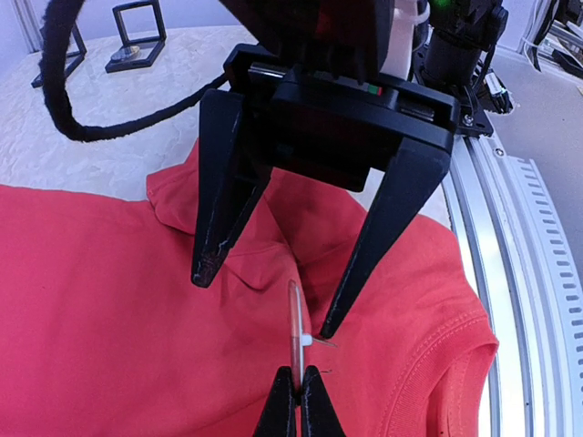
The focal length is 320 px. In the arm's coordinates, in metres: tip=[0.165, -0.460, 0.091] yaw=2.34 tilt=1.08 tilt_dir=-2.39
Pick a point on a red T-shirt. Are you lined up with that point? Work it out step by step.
Red T-shirt: at (116, 348)
Spot straight below the gripper: (292, 395)
Error right in the image ~ -0.109 m
Error up in the image ~ 0.022 m
Image right, in the arm's axes = (cos(yaw), sin(yaw)) = (cos(2.34), sin(2.34)) = (-0.696, 0.718)
Image up, in the arm's axes = (-sin(yaw), cos(yaw)) = (-0.718, -0.696)
Move = error right * image right + error up * image up = -0.109 * (-0.696, 0.718) + 0.022 * (-0.718, -0.696) = (0.060, -0.094) m
Goal = tip + move = (0.165, -0.460) + (0.060, -0.094) = (0.225, -0.554) m
Distance to move = sqrt(0.060**2 + (-0.094)**2) = 0.112 m
Lined up (within 0.02 m)? 0.112 >= 0.02, so no
